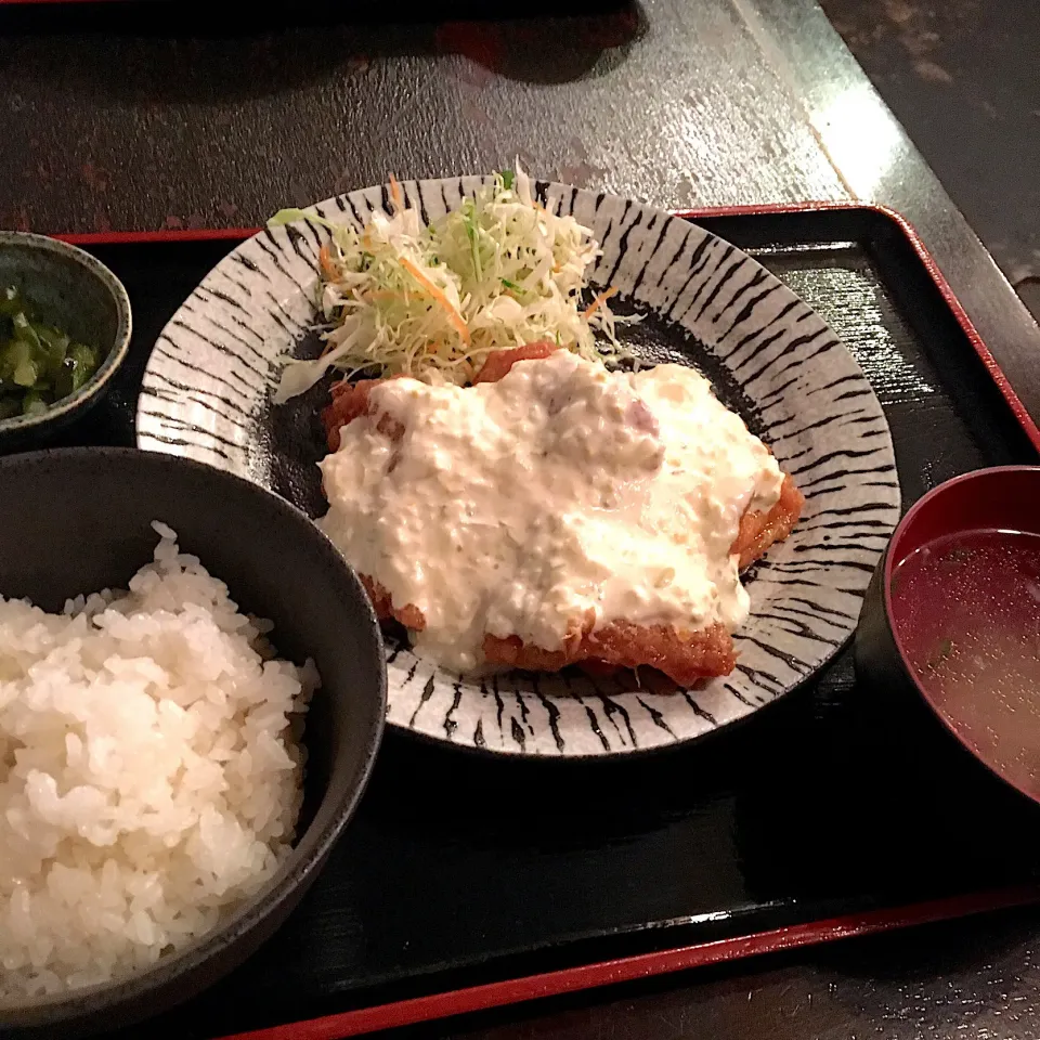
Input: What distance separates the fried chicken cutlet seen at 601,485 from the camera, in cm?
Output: about 45.8 cm
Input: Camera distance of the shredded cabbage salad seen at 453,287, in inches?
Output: about 21.0 in
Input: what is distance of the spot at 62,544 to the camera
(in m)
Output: about 0.384 m
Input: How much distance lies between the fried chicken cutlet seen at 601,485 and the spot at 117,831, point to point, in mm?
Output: about 186 mm
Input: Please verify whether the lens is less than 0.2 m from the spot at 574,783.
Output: no
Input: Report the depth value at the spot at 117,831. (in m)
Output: about 0.344 m
